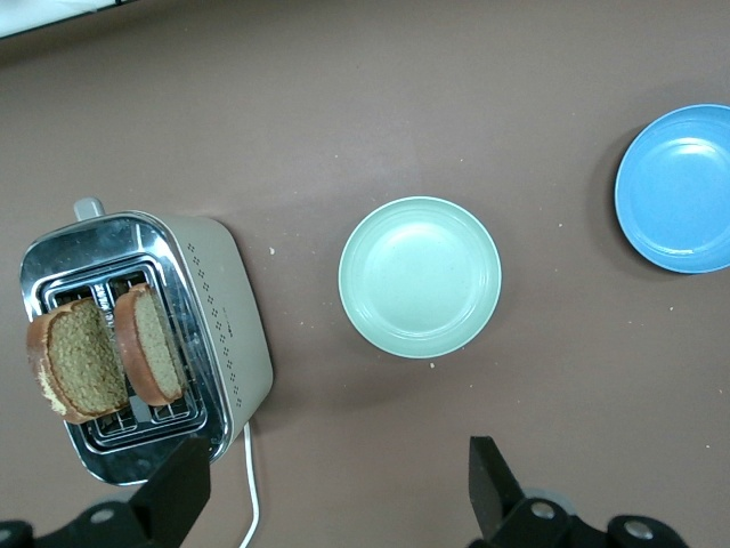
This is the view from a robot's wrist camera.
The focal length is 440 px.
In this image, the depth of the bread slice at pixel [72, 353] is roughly 38.0 centimeters.
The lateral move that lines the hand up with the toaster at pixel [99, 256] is 23.0 centimeters to the left.
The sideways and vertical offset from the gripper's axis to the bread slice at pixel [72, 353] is 24.7 centimeters to the left and 2.1 centimeters down.
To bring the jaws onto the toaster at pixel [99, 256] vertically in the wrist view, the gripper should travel 6.2 centimeters up.
